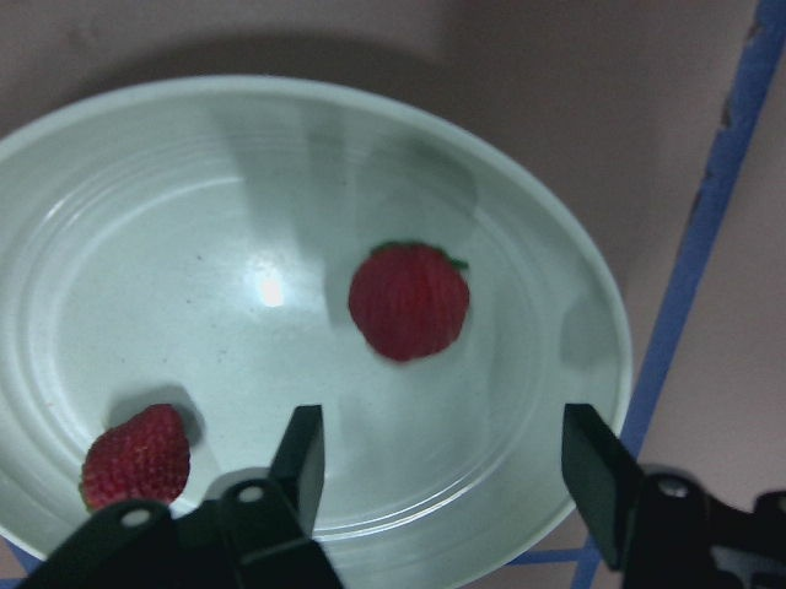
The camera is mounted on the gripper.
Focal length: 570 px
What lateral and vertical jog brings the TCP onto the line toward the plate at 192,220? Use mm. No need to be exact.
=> Just 64 mm left and 59 mm up.
